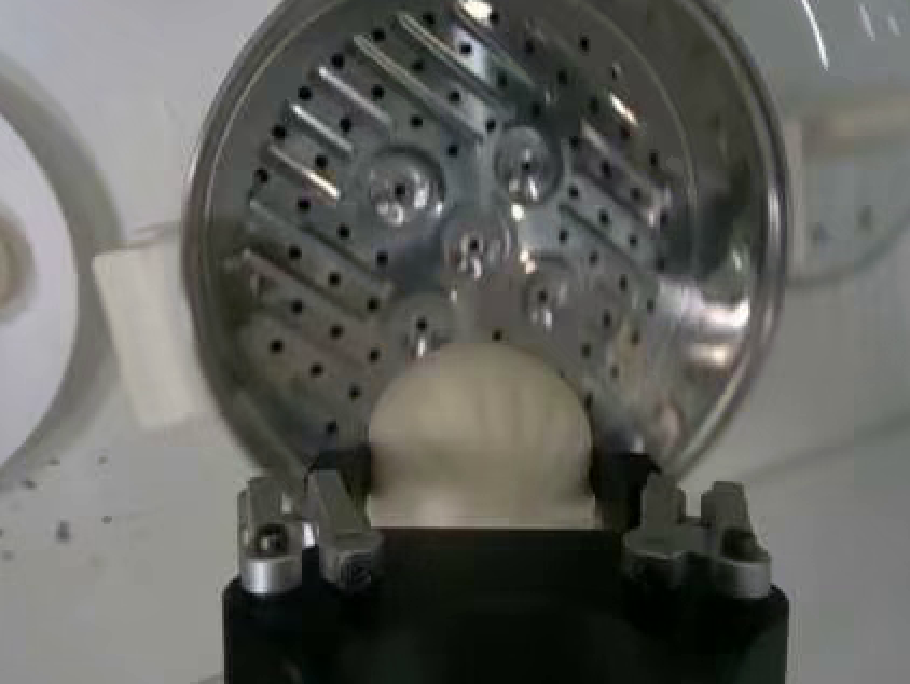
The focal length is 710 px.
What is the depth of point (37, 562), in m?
0.491
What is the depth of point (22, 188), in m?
0.431
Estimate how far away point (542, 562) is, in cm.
15.6
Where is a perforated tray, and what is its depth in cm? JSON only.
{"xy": [473, 221], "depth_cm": 38.2}
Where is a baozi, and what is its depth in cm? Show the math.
Location: (481, 434)
Endpoints: (370, 434), (592, 437)
Apparent size = sqrt((592 - 370)^2 + (437 - 434)^2) = 222 px
Real size ≈ 7.1 cm
Distance from the camera = focal length * real size / apparent size = 710 * 7.1 / 222 = 22.7 cm
